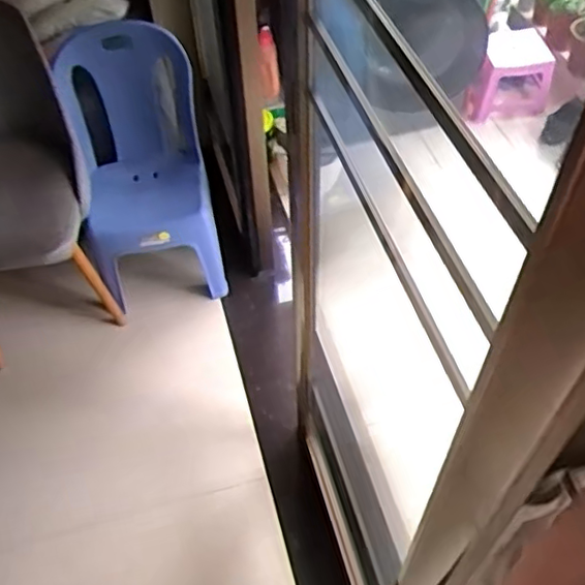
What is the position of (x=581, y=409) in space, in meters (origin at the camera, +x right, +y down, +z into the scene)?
(0.169, 0.069, 0.370)

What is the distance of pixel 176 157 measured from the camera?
1776 mm

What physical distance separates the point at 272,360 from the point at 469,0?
1.310 m

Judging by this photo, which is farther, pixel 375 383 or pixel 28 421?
pixel 375 383

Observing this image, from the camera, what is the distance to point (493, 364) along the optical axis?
0.406 meters

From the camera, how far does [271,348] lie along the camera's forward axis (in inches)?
71.44

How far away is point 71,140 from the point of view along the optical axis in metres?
1.552

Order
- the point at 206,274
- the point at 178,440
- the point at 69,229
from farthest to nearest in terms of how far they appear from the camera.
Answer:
the point at 206,274, the point at 178,440, the point at 69,229

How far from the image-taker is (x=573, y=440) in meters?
0.387

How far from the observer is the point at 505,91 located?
2.366 m

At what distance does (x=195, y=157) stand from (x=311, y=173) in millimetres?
963

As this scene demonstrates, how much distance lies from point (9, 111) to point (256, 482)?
43.87 inches

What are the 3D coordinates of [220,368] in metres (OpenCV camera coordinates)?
(-0.198, 0.209, 1.746)

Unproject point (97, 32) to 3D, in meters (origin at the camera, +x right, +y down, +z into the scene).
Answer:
(-0.487, -0.649, 1.583)

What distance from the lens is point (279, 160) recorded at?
2127mm

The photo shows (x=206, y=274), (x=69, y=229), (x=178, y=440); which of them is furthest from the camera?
(x=206, y=274)

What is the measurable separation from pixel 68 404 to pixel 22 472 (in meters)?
0.214

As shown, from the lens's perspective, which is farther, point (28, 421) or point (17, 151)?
point (28, 421)

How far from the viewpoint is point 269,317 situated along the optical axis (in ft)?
6.182

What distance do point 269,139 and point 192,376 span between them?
868 millimetres

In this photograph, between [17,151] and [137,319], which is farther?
[137,319]

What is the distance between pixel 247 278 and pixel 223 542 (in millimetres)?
765

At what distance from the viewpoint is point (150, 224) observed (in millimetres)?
1643
